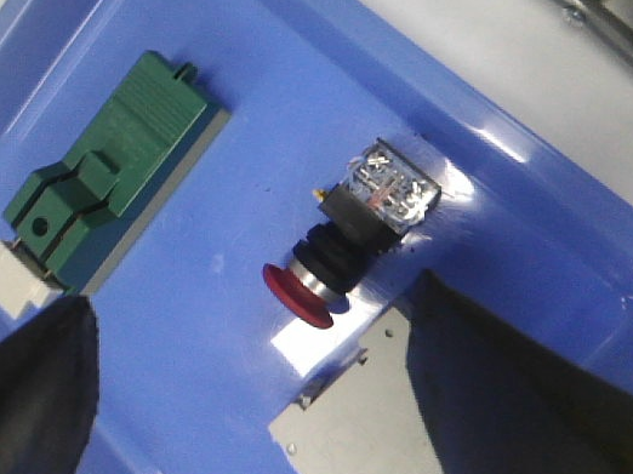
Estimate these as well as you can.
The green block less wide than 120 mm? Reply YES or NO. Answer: YES
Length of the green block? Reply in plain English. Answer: Tip to tip, the green block measures about 113 mm.
